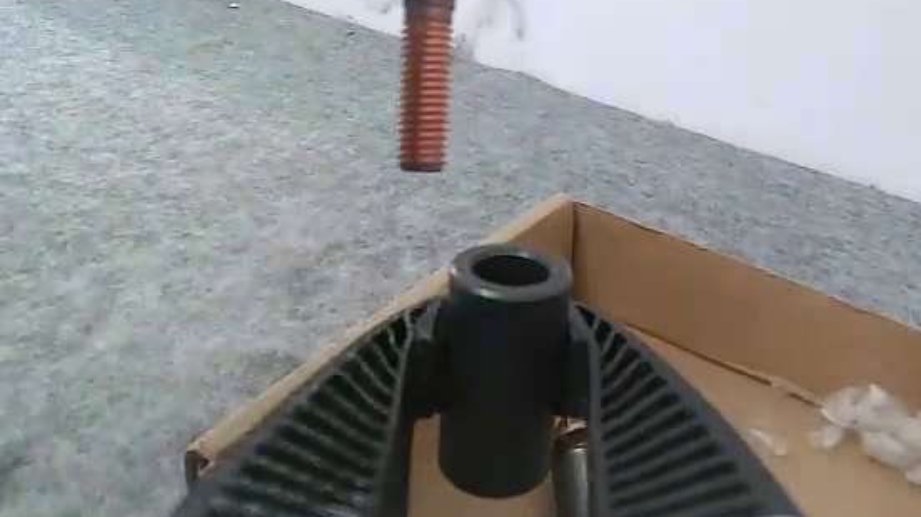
A gripper closing on the sleeve needs an opening of about 0.019 metres.
At full length, the sleeve measures close to 0.040 metres.
The sleeve lies at roughly 0.112 metres from the camera.
